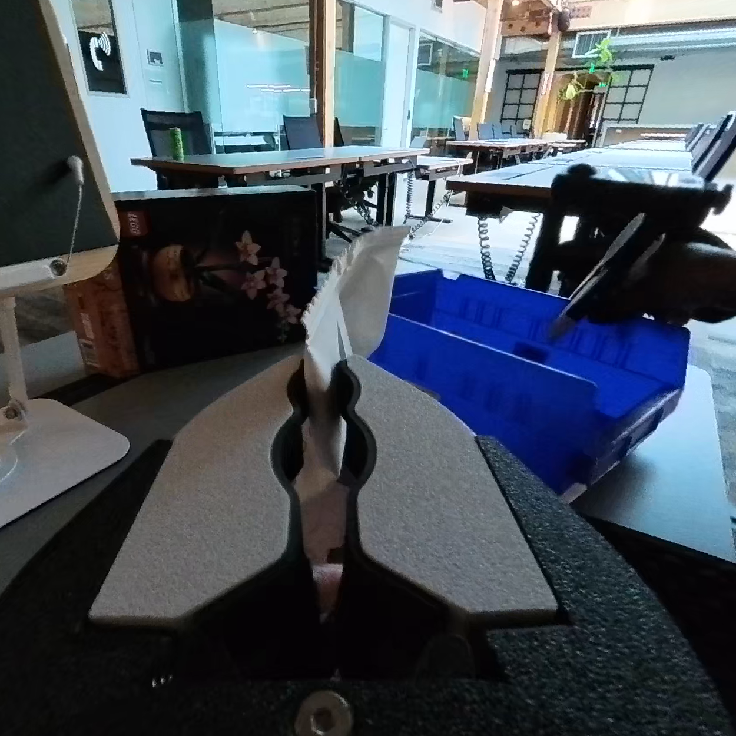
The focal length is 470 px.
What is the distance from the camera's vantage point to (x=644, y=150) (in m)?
3.532

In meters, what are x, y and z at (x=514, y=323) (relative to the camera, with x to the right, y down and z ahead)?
(0.162, -0.048, 0.565)

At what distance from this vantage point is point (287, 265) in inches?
23.24

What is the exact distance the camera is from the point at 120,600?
0.061m

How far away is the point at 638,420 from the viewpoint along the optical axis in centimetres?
38.0

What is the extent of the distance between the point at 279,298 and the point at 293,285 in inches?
0.96

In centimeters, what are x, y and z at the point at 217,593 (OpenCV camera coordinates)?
(-2.2, 3.2, 6.3)

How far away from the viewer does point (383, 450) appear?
0.301 ft

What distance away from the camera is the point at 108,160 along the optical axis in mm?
4715

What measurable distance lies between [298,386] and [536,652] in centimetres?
7.3

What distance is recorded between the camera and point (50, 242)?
0.345 meters

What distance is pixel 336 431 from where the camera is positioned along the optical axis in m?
0.131

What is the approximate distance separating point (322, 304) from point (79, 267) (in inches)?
13.39

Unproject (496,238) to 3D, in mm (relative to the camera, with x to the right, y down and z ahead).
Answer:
(1116, -1148, 4487)

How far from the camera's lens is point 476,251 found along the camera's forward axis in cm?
420.2
